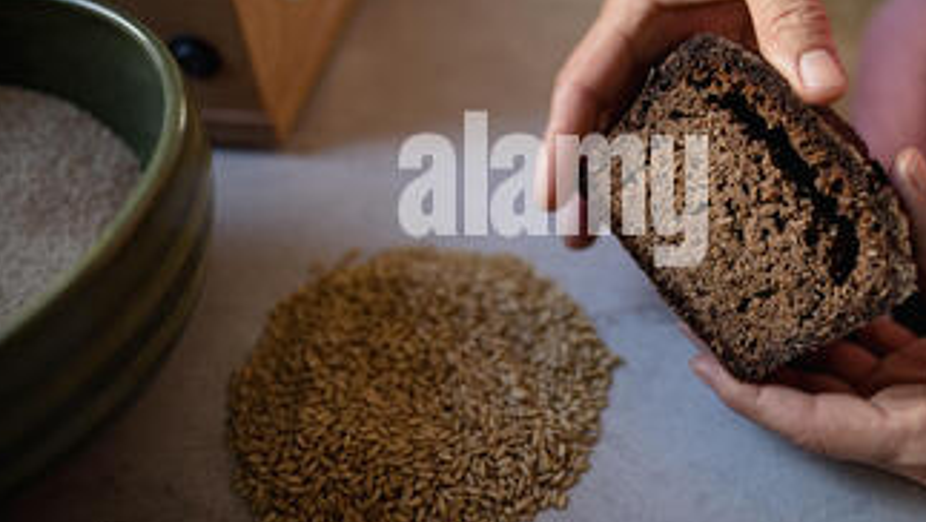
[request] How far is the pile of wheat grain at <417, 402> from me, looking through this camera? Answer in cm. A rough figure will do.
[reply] around 44 cm
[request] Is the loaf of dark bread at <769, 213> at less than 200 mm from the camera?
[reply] no
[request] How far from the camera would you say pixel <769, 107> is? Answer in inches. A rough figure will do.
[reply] around 15 in
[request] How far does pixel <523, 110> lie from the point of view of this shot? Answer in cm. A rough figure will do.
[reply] around 59 cm
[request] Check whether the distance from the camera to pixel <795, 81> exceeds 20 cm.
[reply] yes
